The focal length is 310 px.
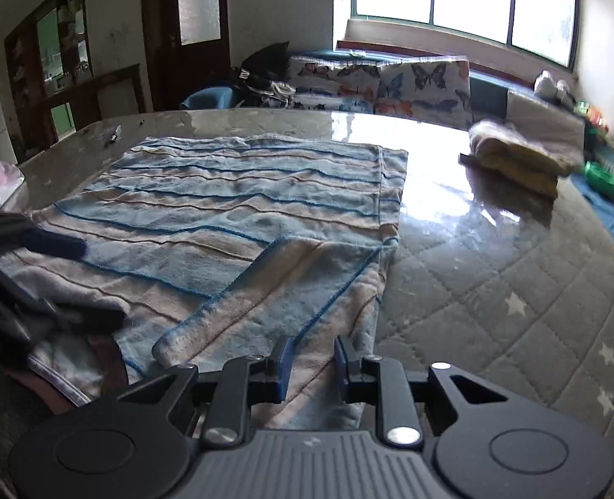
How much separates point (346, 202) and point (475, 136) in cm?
27.7

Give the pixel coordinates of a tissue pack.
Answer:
(3, 181)

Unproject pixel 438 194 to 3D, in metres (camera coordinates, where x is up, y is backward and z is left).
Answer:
(0.062, -0.319, -0.145)

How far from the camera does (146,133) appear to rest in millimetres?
536

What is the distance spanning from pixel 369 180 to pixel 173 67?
283.8 cm

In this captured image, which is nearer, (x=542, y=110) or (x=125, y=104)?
(x=542, y=110)

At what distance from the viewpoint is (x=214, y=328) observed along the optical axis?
0.18 m

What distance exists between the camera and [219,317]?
184mm

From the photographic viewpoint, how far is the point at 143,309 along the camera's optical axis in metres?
0.19

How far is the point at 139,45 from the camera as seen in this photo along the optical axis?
203.6 cm

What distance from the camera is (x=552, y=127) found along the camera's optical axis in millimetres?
1353

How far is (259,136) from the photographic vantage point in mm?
441

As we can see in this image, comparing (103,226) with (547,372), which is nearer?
(547,372)

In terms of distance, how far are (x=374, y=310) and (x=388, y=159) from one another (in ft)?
0.83

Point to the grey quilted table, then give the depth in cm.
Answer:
(500, 298), 20.3 cm

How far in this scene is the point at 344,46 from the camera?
1.94 m

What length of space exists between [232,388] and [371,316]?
0.396 ft

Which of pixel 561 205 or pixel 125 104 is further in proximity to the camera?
pixel 125 104

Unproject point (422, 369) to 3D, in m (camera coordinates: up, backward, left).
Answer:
(-0.069, -0.162, -0.067)
